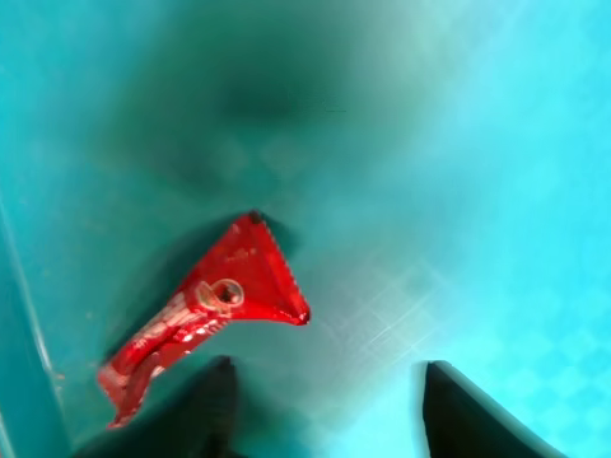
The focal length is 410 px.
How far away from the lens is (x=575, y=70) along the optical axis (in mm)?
111

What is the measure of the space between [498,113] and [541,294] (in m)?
0.07

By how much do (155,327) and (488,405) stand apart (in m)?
0.11

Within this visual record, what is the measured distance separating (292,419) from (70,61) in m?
0.14

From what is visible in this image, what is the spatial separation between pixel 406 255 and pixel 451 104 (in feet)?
0.16

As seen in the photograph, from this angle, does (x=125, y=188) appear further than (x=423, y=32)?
Yes

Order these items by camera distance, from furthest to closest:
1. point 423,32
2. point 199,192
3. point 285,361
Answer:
1. point 285,361
2. point 199,192
3. point 423,32

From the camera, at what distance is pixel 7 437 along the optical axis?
155mm

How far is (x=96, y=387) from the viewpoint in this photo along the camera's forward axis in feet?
0.53

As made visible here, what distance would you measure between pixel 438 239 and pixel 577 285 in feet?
0.17

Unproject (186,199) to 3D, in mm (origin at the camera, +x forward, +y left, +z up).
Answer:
(131, 37, 9)

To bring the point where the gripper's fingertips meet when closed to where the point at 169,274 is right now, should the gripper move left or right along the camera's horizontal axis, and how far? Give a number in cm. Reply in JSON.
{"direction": "left", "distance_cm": 5.0}

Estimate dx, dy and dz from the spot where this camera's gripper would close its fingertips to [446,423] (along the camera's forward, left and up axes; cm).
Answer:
(-1.9, -2.2, -0.3)

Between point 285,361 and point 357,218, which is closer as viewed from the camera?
point 357,218

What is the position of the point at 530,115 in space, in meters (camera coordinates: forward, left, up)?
(0.116, -0.066, 0.033)

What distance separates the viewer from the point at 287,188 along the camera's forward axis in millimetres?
128

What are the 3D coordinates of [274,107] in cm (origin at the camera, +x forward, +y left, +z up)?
(11.9, 0.9, 3.5)

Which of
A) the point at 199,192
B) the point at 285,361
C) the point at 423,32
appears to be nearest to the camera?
the point at 423,32

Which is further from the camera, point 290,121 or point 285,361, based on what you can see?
point 285,361

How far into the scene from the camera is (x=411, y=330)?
0.15m

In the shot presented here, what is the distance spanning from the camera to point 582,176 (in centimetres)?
12.2

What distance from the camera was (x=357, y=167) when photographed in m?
0.12

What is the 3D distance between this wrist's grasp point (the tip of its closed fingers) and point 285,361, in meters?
0.06

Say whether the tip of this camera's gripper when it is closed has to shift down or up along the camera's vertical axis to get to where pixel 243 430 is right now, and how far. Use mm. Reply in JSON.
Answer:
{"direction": "down", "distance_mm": 47}

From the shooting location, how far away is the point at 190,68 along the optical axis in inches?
4.59

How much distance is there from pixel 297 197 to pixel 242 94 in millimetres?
34

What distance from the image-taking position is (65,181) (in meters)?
0.13
